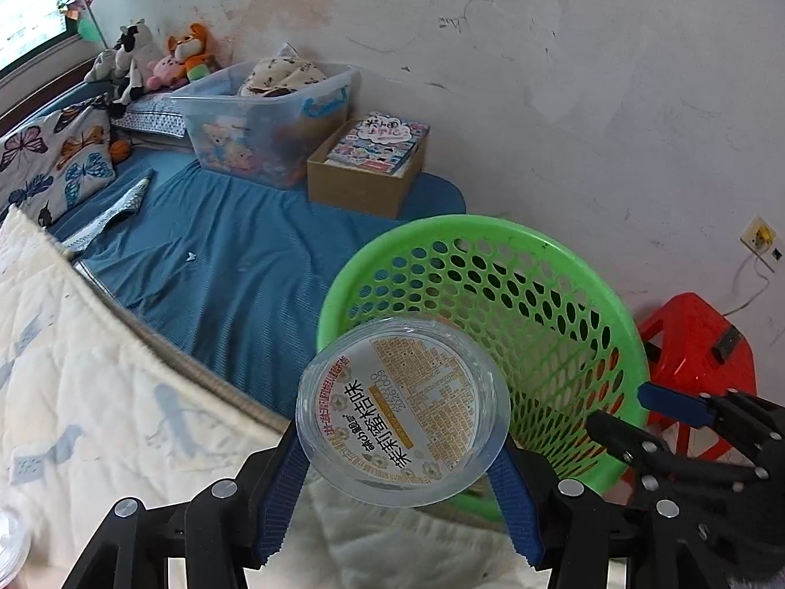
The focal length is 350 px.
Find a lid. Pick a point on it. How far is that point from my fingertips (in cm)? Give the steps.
Where the fingertips would meet: pixel (393, 424), depth ≈ 13.1 cm
Lid: pixel (403, 408), depth ≈ 11.2 cm
Forward = object depth − fingertip depth = 11.2 − 13.1 = -1.9 cm
Right of the fingertips ≈ 0.3 cm
Down from the fingertips ≈ -1.0 cm
Total distance = √(forward² + right² + down²) = √((-1.9)² + 0.3² + (-1.0)²) = 2.2 cm
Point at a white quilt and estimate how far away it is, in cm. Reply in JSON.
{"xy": [365, 561], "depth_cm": 13.0}
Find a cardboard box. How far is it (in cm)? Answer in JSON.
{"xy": [333, 185], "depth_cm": 68.7}
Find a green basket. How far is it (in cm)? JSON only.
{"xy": [562, 338], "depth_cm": 34.3}
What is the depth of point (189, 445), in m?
0.15
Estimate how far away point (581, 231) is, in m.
0.78
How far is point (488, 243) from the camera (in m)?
0.33
